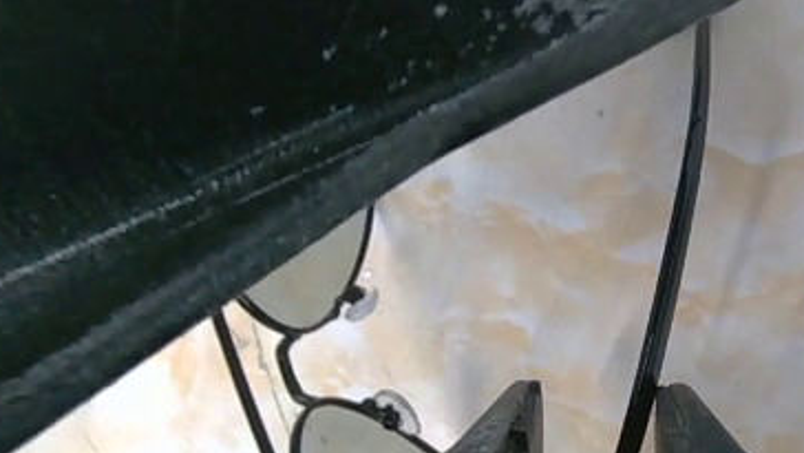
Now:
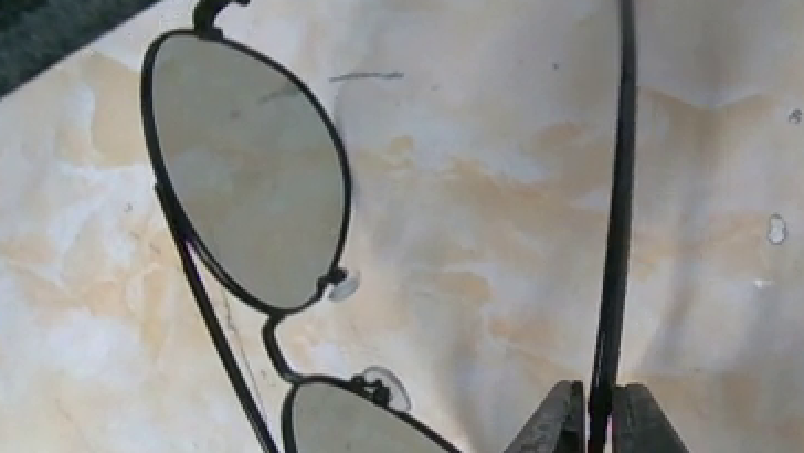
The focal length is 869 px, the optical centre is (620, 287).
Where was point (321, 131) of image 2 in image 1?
hidden
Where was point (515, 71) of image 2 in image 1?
[559, 117]
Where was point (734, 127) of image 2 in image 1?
[784, 182]
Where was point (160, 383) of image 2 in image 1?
[189, 420]
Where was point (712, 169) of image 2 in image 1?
[760, 224]
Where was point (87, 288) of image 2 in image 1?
hidden
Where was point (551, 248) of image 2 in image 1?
[592, 300]
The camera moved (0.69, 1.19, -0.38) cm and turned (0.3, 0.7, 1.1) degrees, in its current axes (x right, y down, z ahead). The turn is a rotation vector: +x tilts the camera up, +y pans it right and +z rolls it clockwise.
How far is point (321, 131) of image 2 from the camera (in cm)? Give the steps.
Same point in image 1: hidden, so can't triangulate
Depth by eye ≈ 20.1 cm
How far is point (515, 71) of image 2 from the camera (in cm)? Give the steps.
Same point in image 1: (559, 117)
Lens distortion: small
With the camera's turn undone = (559, 117) rotated by (-0.3, -0.7, -1.1) degrees = (545, 123)
Shift in y = 123 - 71 = 52 px
Pixels from centre = 123 - 287 = -164 px
Depth = (focal length × move down - pixels from centre × move ahead) / shift = (869 × 1.19 - (-164) × (-0.38)) / 52 = (1034.11 - 62.32) / 52 = 971.79 / 52 = 18.7 cm
